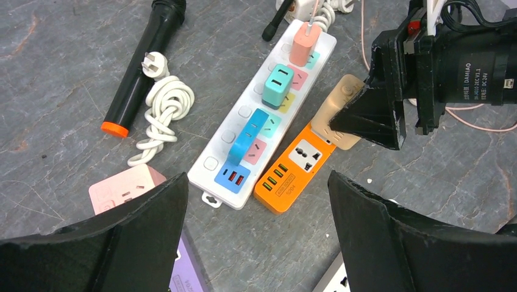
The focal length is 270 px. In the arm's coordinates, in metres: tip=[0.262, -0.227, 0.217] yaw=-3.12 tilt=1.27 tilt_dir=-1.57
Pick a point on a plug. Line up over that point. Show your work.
Plug: at (155, 69)
Going straight down, the gripper lands at: (251, 221)
Gap right in the image: about -0.130 m
Gap up in the image: about 0.187 m
Image right, in the arm's axes = (cos(yaw), sin(yaw)) = (cos(-3.12), sin(-3.12)) = (-1.000, -0.022)
Image up, in the arm's axes = (-sin(yaw), cos(yaw)) = (0.022, -1.000)
Move = gap right * image right + gap up * image up = -0.130 * (-1.000, -0.022) + 0.187 * (0.022, -1.000) = (0.134, -0.184) m
Target = tip + move = (0.262, -0.227) + (0.134, -0.184) = (0.396, -0.411) m
Length of the move = sqrt(0.134^2 + (-0.184)^2) = 0.228 m
Lined up before the move (within 0.02 m)? 0.228 >= 0.02, so no
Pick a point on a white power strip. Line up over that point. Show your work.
White power strip: at (207, 173)
Going straight down, the gripper lands at: (251, 221)
Gap right in the image: about -0.056 m
Gap up in the image: about 0.054 m
Image right, in the arm's axes = (cos(yaw), sin(yaw)) = (cos(-3.12), sin(-3.12)) = (-1.000, -0.022)
Image up, in the arm's axes = (-sin(yaw), cos(yaw)) = (0.022, -1.000)
Move = gap right * image right + gap up * image up = -0.056 * (-1.000, -0.022) + 0.054 * (0.022, -1.000) = (0.057, -0.053) m
Target = tip + move = (0.262, -0.227) + (0.057, -0.053) = (0.319, -0.280) m
Length of the move = sqrt(0.057^2 + (-0.053)^2) = 0.078 m
Lined up before the move (within 0.02 m)? 0.078 >= 0.02, so no
